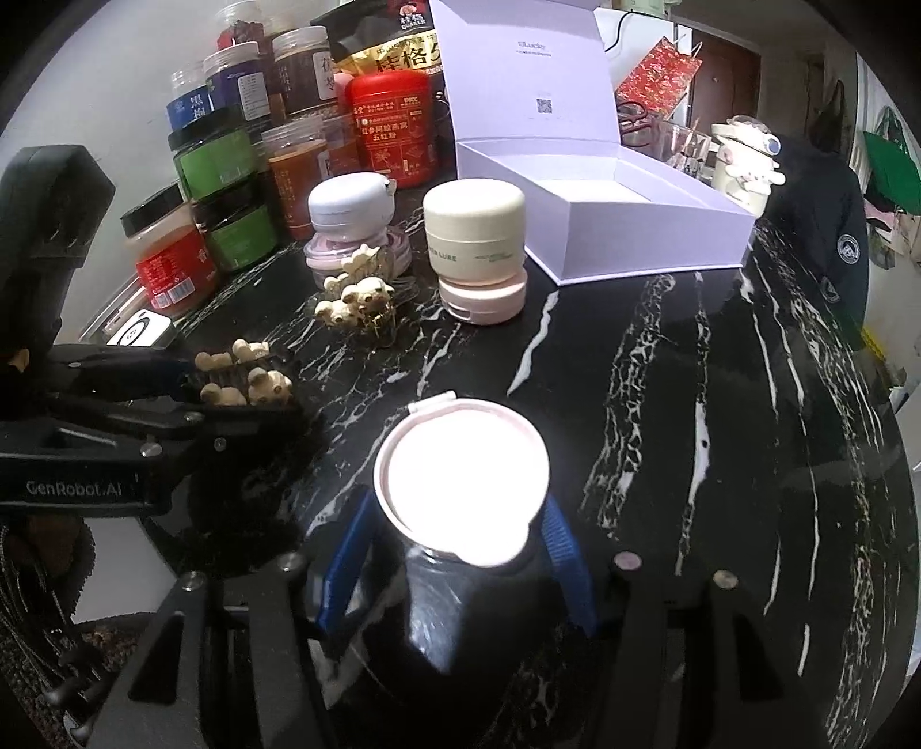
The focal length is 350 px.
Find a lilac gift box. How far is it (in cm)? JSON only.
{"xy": [522, 99], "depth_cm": 28.9}
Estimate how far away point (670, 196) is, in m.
0.299
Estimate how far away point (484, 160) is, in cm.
26.0
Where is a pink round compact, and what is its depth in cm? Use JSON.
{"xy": [478, 305], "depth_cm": 18.0}
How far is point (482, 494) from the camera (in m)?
0.109
